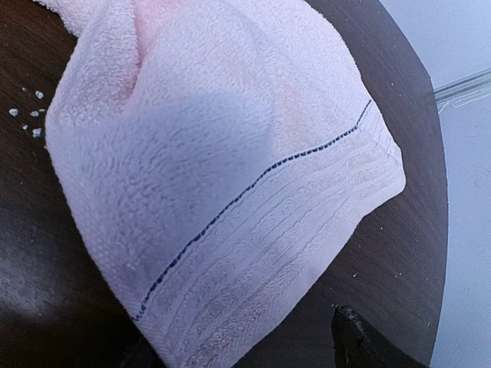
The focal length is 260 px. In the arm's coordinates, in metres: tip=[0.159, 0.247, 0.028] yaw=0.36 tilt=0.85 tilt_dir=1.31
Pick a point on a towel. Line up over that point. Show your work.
Towel: at (222, 149)
Spot straight below the gripper: (233, 313)
Offset right in the image ~ -0.010 m
Offset up in the image ~ 0.071 m
Image right, in the arm's axes = (cos(yaw), sin(yaw)) = (cos(0.36), sin(0.36)) = (0.936, 0.352)
Image up, in the arm's axes = (-sin(yaw), cos(yaw)) = (-0.352, 0.936)
Move = offset right * image right + offset up * image up = -0.010 * (0.936, 0.352) + 0.071 * (-0.352, 0.936) = (-0.034, 0.063) m
Target = tip + move = (0.159, 0.247) + (-0.034, 0.063) = (0.125, 0.310) m
Length of the move = sqrt((-0.034)**2 + 0.063**2) = 0.072 m
Lined up already (within 0.02 m)? 0.072 >= 0.02, so no
